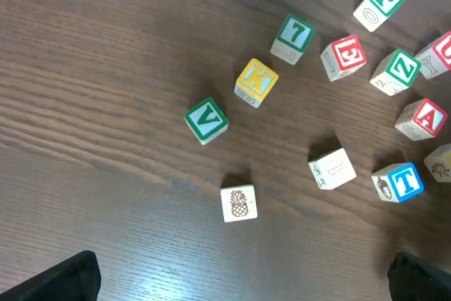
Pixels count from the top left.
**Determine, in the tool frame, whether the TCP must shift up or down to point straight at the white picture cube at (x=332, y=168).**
down

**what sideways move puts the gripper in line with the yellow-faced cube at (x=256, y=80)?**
right: 1.4 centimetres

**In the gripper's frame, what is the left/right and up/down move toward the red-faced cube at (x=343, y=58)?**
right: 9.9 centimetres, up: 3.8 centimetres

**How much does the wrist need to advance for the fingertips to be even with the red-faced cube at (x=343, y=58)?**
23.0 centimetres

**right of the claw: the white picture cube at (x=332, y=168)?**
yes

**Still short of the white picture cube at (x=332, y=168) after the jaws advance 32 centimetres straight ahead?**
no

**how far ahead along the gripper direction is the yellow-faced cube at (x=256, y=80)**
21.0 centimetres

